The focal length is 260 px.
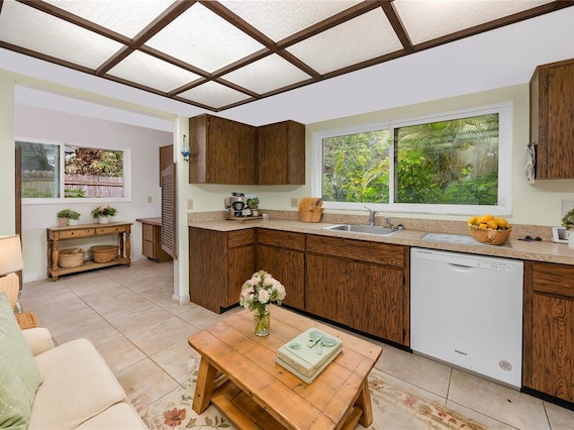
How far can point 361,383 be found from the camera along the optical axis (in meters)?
1.19

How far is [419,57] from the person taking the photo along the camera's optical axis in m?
1.89

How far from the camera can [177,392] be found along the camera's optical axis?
5.95ft

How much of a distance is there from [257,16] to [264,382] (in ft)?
6.41

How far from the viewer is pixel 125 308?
3.12m

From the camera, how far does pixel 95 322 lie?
9.17 ft

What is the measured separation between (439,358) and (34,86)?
4118 mm

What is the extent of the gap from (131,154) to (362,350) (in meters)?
5.25

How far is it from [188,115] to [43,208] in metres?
2.89

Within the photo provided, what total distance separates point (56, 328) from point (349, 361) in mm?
2914

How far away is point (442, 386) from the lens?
178cm

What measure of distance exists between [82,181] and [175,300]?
301 cm

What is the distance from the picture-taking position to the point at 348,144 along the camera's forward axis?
10.6 ft

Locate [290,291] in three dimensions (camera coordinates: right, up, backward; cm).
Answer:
(5, -83, -287)

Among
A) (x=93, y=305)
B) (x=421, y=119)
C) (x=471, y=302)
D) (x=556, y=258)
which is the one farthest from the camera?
(x=93, y=305)

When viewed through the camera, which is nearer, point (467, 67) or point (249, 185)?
point (467, 67)

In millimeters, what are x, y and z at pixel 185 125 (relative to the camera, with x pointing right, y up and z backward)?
(-1200, 1068, -3227)

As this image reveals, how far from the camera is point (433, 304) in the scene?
1990 mm

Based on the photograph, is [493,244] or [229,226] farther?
[229,226]

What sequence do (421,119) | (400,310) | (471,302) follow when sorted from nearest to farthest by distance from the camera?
(471,302), (400,310), (421,119)

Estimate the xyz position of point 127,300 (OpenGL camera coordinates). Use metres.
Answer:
(-1.94, -1.05, -3.36)

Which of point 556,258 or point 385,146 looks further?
point 385,146

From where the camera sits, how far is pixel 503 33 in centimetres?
158
